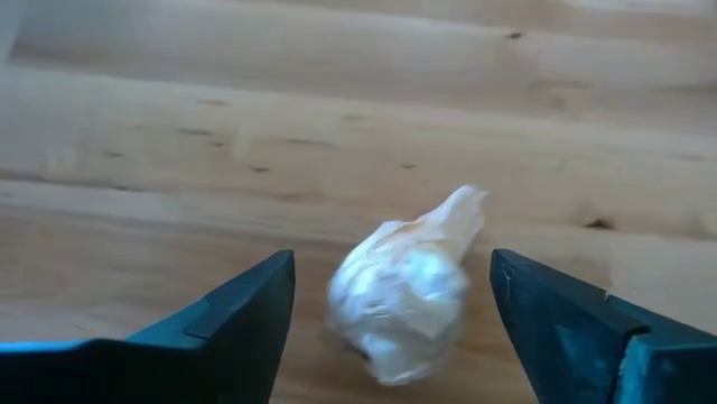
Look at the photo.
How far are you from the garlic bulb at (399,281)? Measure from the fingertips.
0.008 metres.

